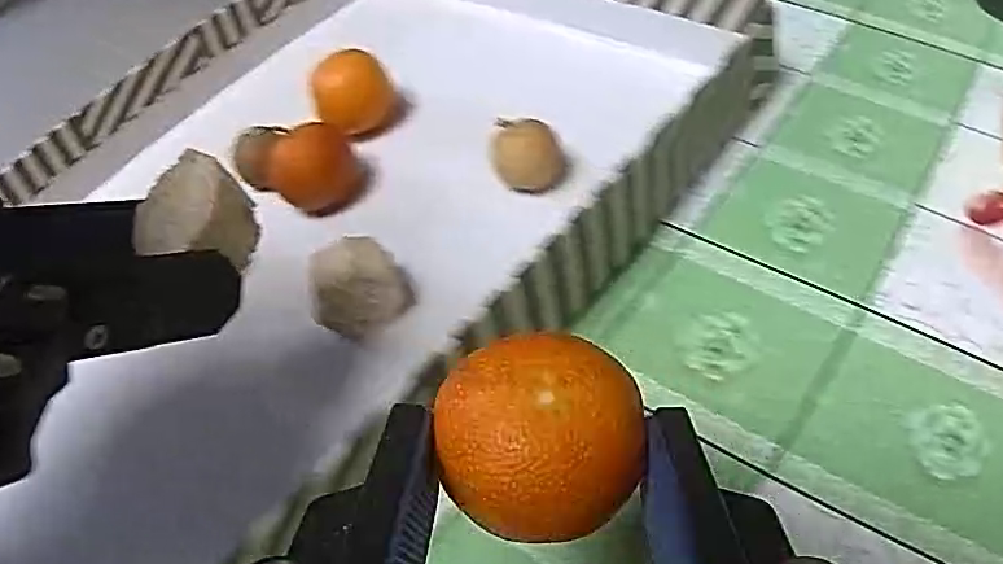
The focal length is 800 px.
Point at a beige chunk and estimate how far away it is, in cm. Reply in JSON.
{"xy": [357, 284], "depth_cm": 22.5}
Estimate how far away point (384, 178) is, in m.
0.285
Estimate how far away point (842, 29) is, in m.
0.310
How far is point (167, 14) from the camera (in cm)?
226.5
